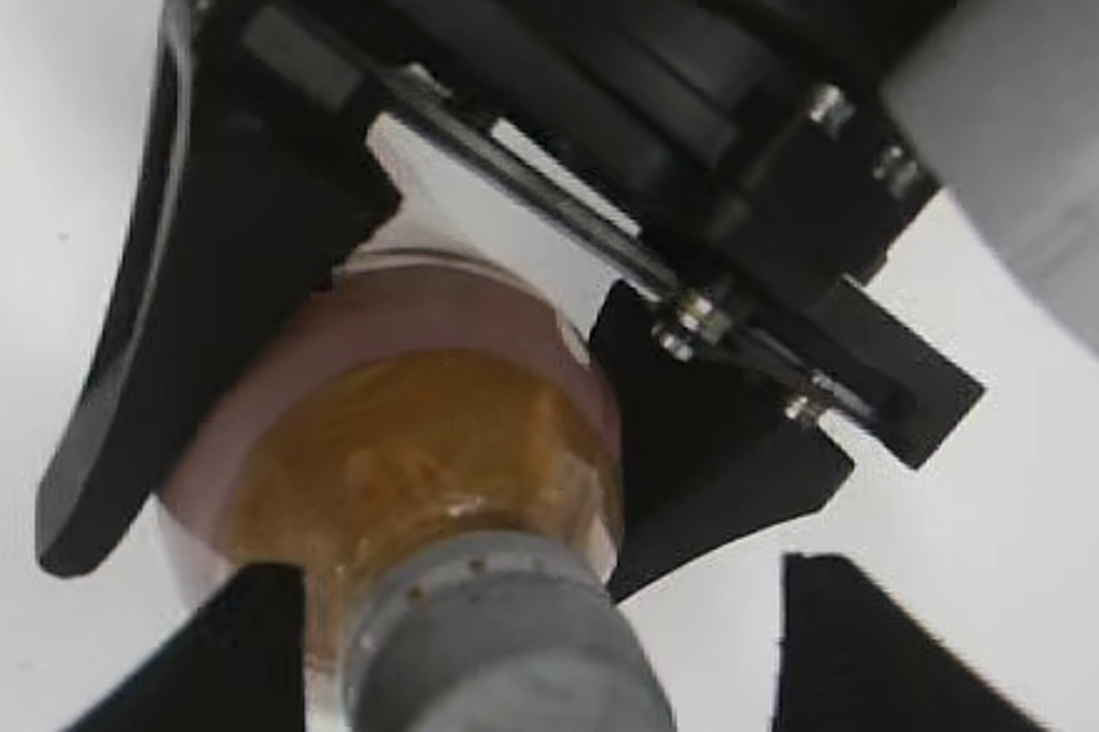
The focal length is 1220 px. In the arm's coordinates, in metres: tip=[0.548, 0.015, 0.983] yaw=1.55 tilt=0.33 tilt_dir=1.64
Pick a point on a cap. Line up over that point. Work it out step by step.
Cap: at (510, 715)
Where the gripper would land: (551, 659)
Offset right in the image ≈ -0.008 m
Offset up in the image ≈ 0.003 m
Image right, in the arm's axes = (cos(yaw), sin(yaw)) = (cos(1.55), sin(1.55)) = (0.021, 1.000)
Image up, in the arm's axes = (-sin(yaw), cos(yaw)) = (-1.000, 0.021)
Move = offset right × image right + offset up × image up = -0.008 × (0.021, 1.000) + 0.003 × (-1.000, 0.021) = (-0.003, -0.008) m
Target = tip + move = (0.548, 0.015) + (-0.003, -0.008) = (0.545, 0.007) m
Distance to move = √((-0.003)² + (-0.008)²) = 0.009 m
Lined up already (within 0.02 m)? 0.009 < 0.02, so yes
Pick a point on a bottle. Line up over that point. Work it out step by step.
Bottle: at (415, 448)
Where the gripper would land: (551, 659)
Offset right in the image ≈ -0.006 m
Offset up in the image ≈ 0.011 m
Image right, in the arm's axes = (cos(yaw), sin(yaw)) = (cos(1.55), sin(1.55)) = (0.021, 1.000)
Image up, in the arm's axes = (-sin(yaw), cos(yaw)) = (-1.000, 0.021)
Move = offset right × image right + offset up × image up = -0.006 × (0.021, 1.000) + 0.011 × (-1.000, 0.021) = (-0.011, -0.006) m
Target = tip + move = (0.548, 0.015) + (-0.011, -0.006) = (0.537, 0.009) m
Distance to move = √((-0.011)² + (-0.006)²) = 0.013 m
Lined up already (within 0.02 m)? 0.013 < 0.02, so yes
